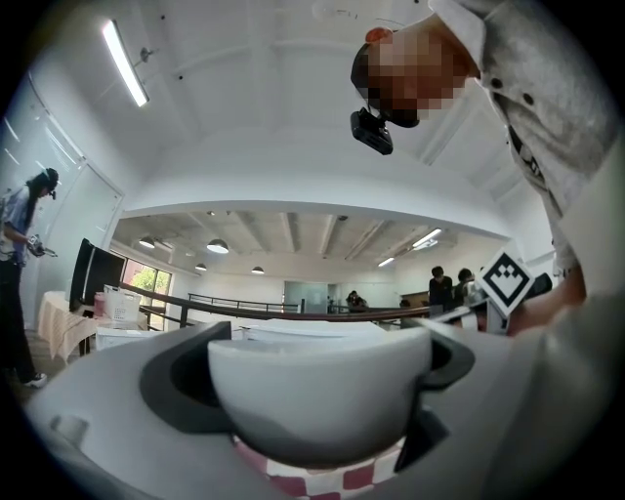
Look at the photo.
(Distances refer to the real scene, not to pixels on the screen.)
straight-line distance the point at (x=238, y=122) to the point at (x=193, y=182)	4.3 feet
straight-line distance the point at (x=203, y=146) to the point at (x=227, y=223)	10.2 feet
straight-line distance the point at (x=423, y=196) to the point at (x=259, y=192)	7.2 feet
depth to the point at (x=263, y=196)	5.1 feet
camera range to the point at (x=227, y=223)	15.1 feet
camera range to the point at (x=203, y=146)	6.1 feet
